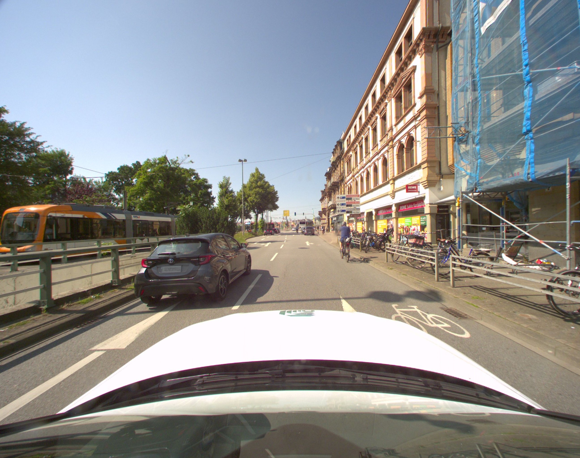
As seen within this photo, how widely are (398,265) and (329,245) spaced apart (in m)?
9.89

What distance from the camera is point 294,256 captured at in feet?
35.9

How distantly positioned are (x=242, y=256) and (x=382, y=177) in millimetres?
17518

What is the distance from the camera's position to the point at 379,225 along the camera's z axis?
2182 centimetres

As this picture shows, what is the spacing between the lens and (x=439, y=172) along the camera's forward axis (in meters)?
13.1

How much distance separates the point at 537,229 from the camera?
287 inches

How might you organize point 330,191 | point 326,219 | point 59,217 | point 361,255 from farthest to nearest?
point 326,219 > point 330,191 > point 59,217 > point 361,255

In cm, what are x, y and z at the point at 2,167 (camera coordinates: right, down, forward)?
(-2217, -449, 1651)

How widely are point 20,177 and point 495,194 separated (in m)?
30.1

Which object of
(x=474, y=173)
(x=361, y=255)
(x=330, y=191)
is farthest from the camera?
(x=330, y=191)

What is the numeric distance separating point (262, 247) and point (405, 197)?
1126cm

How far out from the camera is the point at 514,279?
5440mm

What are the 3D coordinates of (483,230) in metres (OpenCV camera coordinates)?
(9.90, 0.14, 11.31)

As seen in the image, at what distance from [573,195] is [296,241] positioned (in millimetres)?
17823

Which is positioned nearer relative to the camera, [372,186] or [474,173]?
[474,173]

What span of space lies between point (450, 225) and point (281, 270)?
11.7m

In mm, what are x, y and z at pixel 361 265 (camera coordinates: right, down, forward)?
(2626, 1449, 8503)

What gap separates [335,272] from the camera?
7196 millimetres

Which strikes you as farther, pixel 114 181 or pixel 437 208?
pixel 114 181

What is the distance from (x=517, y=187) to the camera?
6491 millimetres

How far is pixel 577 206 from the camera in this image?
251 inches

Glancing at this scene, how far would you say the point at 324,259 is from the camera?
10.0 meters

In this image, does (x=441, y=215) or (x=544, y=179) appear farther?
(x=441, y=215)
